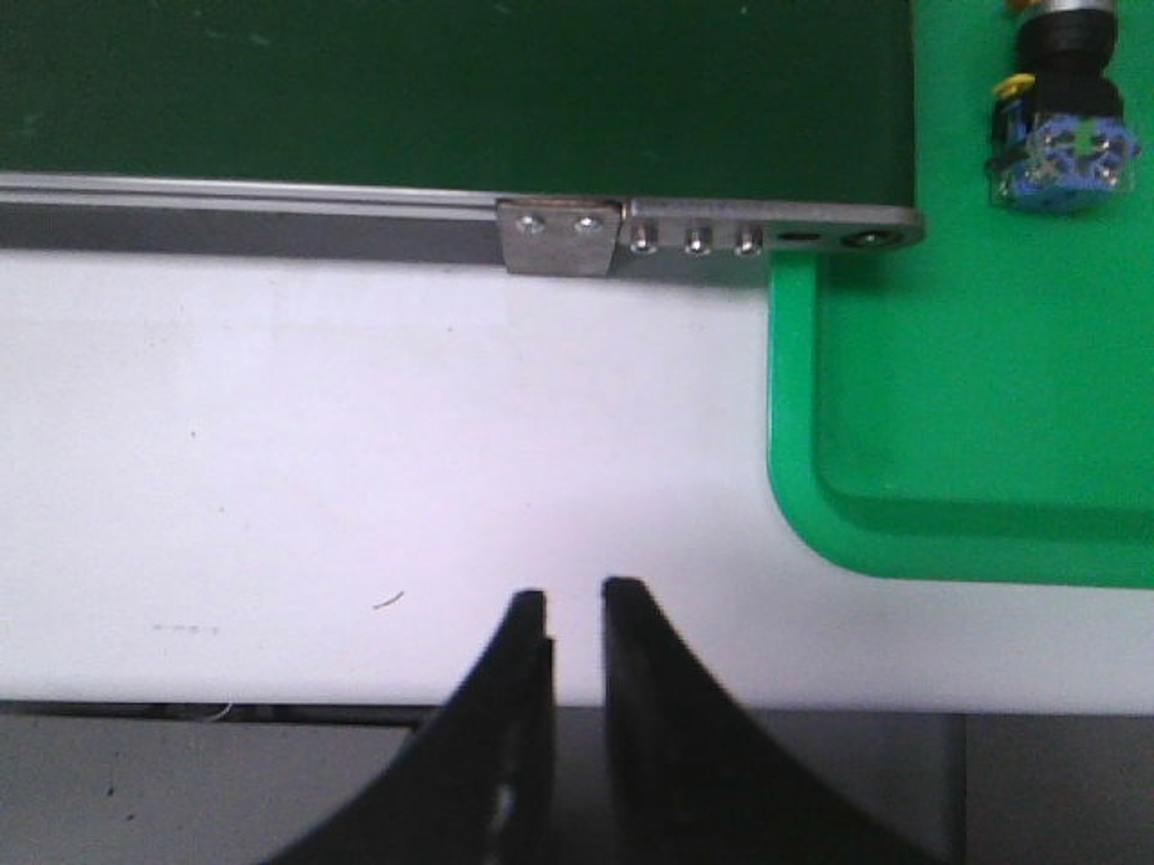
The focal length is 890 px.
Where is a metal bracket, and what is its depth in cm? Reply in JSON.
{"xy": [550, 235], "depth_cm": 25.0}
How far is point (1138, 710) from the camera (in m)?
0.285
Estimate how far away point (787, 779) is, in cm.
7.0
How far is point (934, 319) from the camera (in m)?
0.301
